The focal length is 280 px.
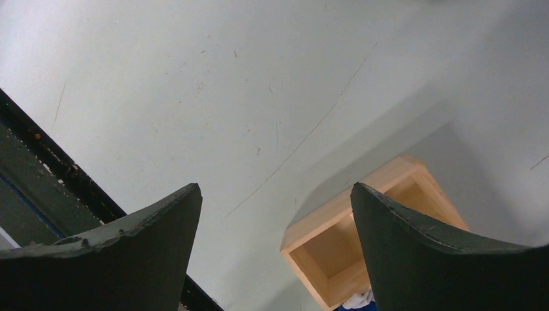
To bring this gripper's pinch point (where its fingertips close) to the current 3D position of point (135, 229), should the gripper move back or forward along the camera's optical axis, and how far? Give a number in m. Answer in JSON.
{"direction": "back", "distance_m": 0.065}

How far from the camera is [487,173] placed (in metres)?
0.290

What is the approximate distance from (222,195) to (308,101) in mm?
150

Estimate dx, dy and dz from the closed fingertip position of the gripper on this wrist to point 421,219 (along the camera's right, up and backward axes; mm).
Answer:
(49, -4, 57)

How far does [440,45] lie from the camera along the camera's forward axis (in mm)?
277

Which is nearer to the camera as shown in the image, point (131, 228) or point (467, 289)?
point (467, 289)

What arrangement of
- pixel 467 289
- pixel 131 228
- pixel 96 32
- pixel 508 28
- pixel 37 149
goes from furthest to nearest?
pixel 37 149, pixel 96 32, pixel 508 28, pixel 131 228, pixel 467 289

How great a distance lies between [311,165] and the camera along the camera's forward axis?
315 mm

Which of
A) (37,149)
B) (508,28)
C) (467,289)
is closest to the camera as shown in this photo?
(467,289)

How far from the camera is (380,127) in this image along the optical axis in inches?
11.73

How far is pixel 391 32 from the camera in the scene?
28.1 centimetres

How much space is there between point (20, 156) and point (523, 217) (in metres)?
0.607

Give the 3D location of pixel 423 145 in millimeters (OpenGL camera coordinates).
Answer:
(156, 12, -294)

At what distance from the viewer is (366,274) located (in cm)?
29.2

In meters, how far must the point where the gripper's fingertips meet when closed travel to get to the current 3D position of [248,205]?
0.191

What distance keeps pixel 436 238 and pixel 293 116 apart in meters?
0.244

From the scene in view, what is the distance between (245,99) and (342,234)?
0.621ft

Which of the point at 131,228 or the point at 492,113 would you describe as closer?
the point at 131,228

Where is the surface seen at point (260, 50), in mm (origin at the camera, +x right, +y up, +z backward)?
(-18, 116, -302)

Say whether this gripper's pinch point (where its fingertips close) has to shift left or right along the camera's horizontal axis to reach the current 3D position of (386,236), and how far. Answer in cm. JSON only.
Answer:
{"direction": "right", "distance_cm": 4.1}

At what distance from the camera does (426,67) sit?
282 millimetres

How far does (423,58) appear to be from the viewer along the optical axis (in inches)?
11.07

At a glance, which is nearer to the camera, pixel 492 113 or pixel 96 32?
pixel 492 113

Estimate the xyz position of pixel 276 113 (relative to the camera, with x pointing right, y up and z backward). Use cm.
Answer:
(0.0, 4.9, -31.1)

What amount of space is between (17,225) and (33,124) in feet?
0.464

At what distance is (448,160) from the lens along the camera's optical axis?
293mm

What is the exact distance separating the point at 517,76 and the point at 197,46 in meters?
0.332
